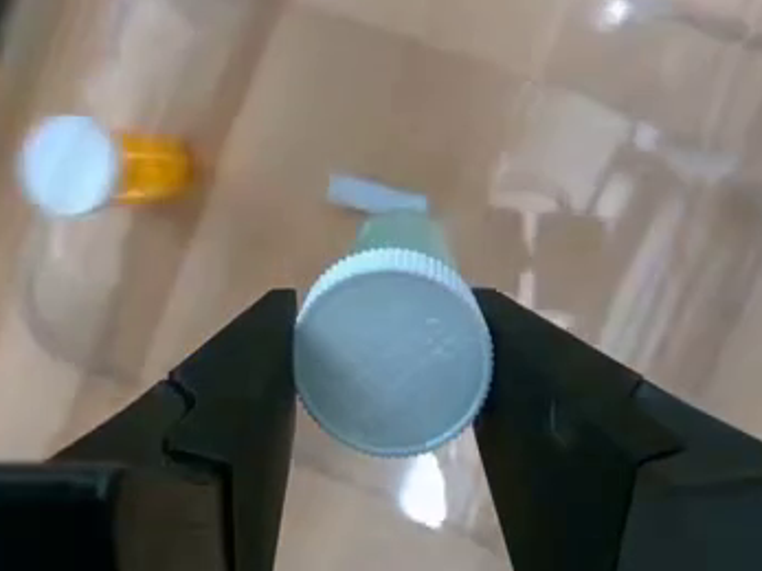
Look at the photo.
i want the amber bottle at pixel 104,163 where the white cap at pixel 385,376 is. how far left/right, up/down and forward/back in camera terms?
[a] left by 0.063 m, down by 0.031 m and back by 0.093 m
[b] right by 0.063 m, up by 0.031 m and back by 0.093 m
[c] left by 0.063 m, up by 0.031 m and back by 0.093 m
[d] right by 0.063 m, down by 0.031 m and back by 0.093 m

d

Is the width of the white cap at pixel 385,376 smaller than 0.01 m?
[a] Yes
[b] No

b

